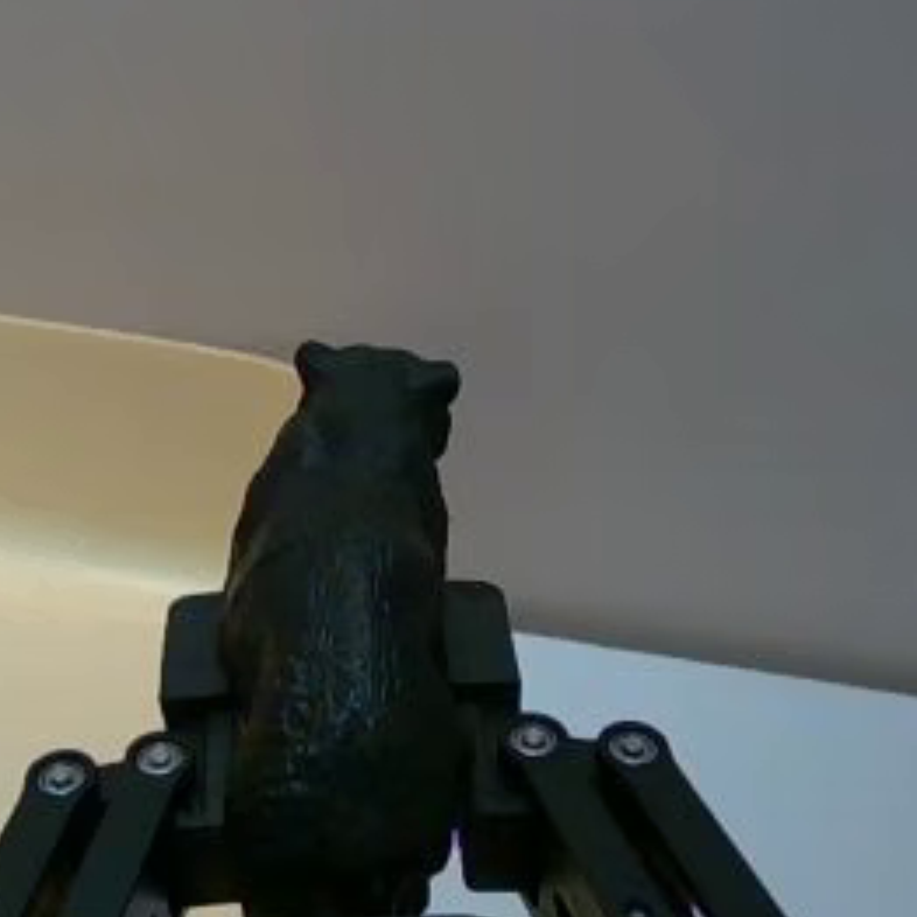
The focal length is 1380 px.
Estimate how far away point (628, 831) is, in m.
0.143
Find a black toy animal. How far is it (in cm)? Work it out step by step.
Position in the image: (344, 519)
Edge pixels: (222, 634), (442, 632)
Apparent size = √((442 − 222)² + (634 − 632)²) = 220 px
Real size ≈ 2.5 cm
Distance from the camera = focal length × real size ÷ apparent size = 1380 × 2.5 ÷ 220 = 15.7 cm
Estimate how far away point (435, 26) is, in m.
0.330
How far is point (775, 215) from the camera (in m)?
0.336
